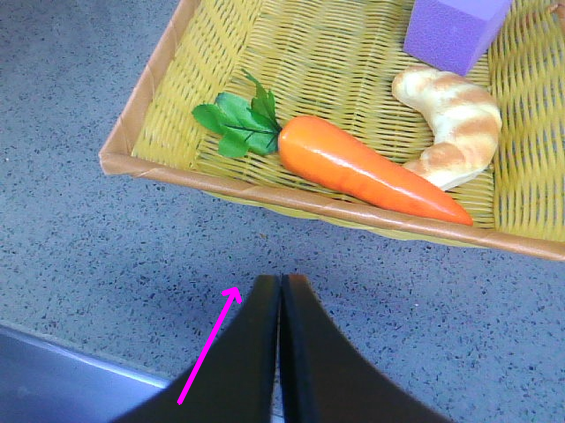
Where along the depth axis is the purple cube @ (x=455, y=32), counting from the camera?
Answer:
Approx. 34.0 centimetres.
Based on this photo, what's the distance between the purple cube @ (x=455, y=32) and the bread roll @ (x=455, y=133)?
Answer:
Approx. 9.5 centimetres.
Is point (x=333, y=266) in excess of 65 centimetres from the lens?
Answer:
No.
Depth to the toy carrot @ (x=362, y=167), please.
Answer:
Approx. 27.1 centimetres.
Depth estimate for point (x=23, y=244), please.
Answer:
Approx. 29.6 centimetres.
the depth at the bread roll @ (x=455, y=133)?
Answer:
Approx. 29.9 centimetres.
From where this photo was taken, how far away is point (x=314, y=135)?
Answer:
Approx. 28.2 centimetres.
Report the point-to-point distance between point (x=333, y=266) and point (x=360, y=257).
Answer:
Approx. 2.0 centimetres.
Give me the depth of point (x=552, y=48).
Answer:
Approx. 32.5 centimetres.
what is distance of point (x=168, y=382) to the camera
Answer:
Approx. 26.1 centimetres.
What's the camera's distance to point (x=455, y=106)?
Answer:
Approx. 30.9 centimetres.
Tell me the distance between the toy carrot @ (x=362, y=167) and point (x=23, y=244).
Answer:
Approx. 23.1 centimetres.
